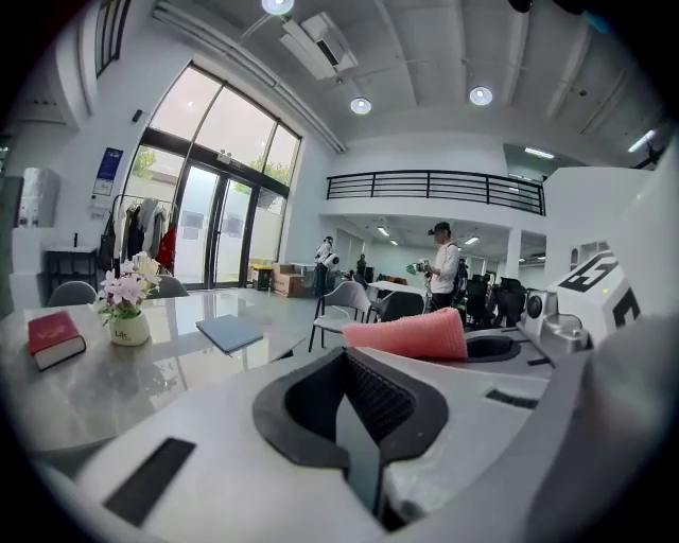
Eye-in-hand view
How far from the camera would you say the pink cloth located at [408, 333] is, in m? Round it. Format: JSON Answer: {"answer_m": 0.10}
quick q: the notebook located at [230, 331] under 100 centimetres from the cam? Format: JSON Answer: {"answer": true}
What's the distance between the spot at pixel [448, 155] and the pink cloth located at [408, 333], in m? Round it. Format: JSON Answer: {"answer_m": 5.09}
